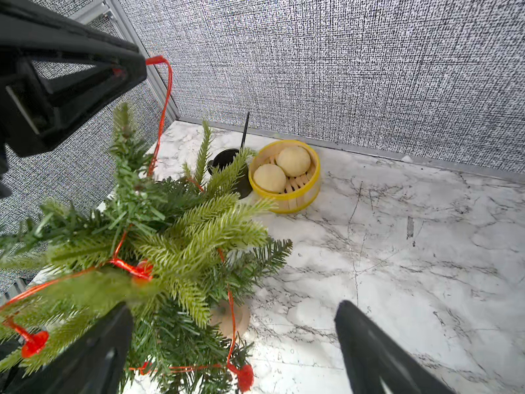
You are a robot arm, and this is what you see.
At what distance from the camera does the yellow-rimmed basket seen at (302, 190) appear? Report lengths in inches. It's about 18.2 in away.
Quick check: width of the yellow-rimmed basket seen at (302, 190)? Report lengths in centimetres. I'd say 15.7 cm.
